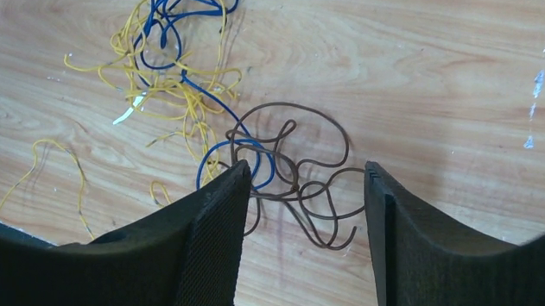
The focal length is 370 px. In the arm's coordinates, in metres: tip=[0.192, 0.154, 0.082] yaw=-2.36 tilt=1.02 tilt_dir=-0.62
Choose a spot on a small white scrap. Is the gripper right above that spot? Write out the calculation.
Small white scrap: at (139, 98)
Going straight down, the gripper lands at: (345, 171)
Error right in the picture: about -0.149 m
Error up in the picture: about 0.051 m
Picture right, in the arm's axes = (cos(yaw), sin(yaw)) = (cos(-2.36), sin(-2.36)) = (-0.710, -0.704)
Picture up, in the arm's axes = (-sin(yaw), cos(yaw)) = (0.704, -0.710)
Move = error right * picture right + error up * picture up = -0.149 * (-0.710, -0.704) + 0.051 * (0.704, -0.710) = (0.142, 0.069) m
Target = tip + move = (0.192, 0.154) + (0.142, 0.069) = (0.334, 0.223) m
Length of the move = sqrt(0.142^2 + 0.069^2) = 0.158 m
Lined up (within 0.02 m)? 0.158 >= 0.02, so no
